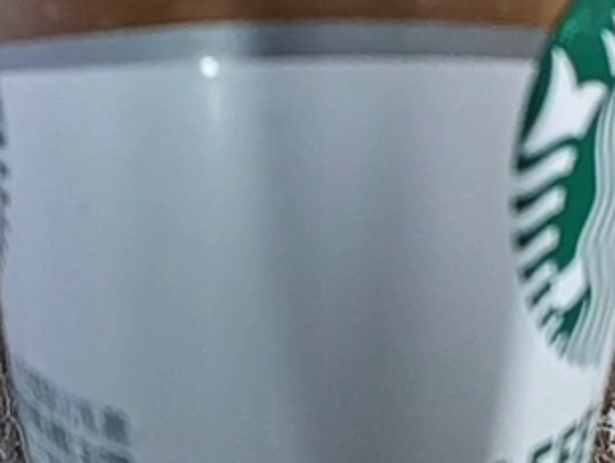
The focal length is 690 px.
[INFO] distance from camera to the point at (378, 282): 4.4 centimetres
[INFO] camera range to the point at (398, 282): 4.4 centimetres
[INFO] the point at (149, 85) camera distance: 4.3 centimetres
[INFO] the point at (55, 339) depth: 5.0 centimetres
[INFO] the point at (419, 11) camera depth: 4.2 centimetres
[INFO] straight-line distance the point at (378, 282) to the point at (326, 250): 0.4 centimetres
[INFO] depth of the point at (326, 250): 4.3 centimetres
[INFO] range to the point at (609, 210): 5.1 centimetres
